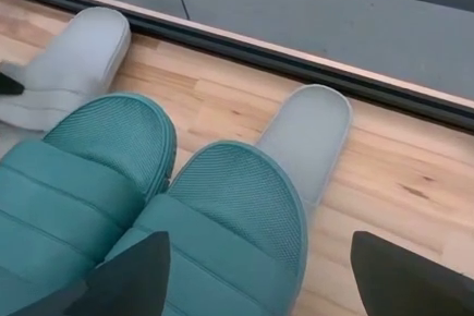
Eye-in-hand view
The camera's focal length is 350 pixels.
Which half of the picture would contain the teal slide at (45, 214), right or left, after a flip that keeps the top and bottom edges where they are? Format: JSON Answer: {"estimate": "right"}
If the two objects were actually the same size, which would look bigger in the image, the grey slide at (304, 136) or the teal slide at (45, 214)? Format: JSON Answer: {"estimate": "the teal slide"}
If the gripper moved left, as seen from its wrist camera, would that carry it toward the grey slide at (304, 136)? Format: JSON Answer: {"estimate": "no"}
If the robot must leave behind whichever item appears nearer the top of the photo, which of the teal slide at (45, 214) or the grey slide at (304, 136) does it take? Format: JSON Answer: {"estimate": "the teal slide"}
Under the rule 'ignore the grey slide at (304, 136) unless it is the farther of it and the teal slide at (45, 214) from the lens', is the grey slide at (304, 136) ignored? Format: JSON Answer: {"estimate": "no"}
